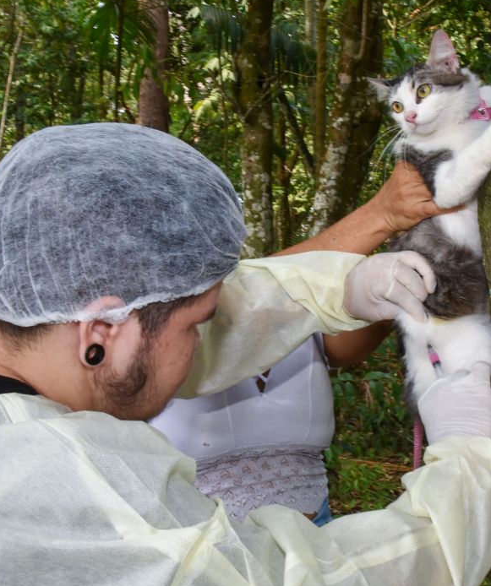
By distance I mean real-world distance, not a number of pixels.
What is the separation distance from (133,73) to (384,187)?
23.0 feet

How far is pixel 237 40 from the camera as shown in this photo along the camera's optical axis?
213 inches

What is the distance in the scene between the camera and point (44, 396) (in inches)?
58.9

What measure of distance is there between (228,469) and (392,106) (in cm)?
152

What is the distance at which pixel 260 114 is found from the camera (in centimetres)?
483

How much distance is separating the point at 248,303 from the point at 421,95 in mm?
1119

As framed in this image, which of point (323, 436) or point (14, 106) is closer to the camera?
point (323, 436)

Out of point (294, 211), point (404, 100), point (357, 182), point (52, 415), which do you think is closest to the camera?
point (52, 415)

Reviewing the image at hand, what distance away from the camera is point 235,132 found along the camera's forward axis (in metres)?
8.25

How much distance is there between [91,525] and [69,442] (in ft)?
0.45

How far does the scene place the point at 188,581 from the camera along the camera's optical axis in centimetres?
124

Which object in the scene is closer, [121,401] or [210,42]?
[121,401]

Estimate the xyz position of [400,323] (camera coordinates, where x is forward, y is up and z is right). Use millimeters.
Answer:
(2510, -100, 501)

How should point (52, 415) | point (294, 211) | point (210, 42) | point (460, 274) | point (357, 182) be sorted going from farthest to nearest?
1. point (294, 211)
2. point (210, 42)
3. point (357, 182)
4. point (460, 274)
5. point (52, 415)

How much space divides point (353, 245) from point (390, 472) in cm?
283

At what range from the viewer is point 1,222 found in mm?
1459

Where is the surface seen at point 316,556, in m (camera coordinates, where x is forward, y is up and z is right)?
(1.35, -0.46, 0.12)

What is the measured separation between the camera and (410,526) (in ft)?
4.53

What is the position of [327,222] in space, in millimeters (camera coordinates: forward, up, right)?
(4487, 406, 473)

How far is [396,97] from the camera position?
9.60ft

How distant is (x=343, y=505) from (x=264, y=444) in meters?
2.41

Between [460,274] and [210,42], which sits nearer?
[460,274]

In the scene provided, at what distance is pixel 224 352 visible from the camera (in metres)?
2.22
